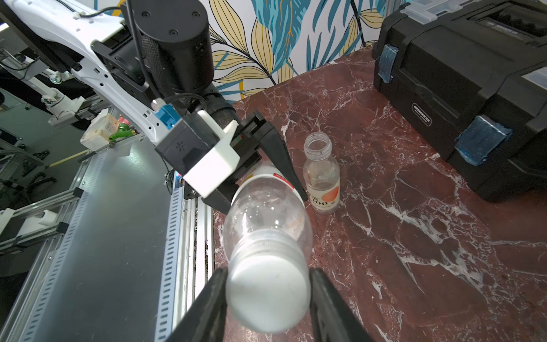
1. First claim: the bottle at <322, 168> is nearer the camera than the white cap at <268, 287>. Second claim: the white cap at <268, 287> is nearer the camera than the bottle at <322, 168>. Which is false, the first claim or the second claim?
The first claim.
2. Reading the image from its top edge downward, does the white cap at <268, 287> come before the bottle at <322, 168>?
No.
3. Viewing this photo on a small screen that starts at the top and scrolls down, which of the white cap at <268, 287> or the bottle at <322, 168> comes into view first?
The bottle.
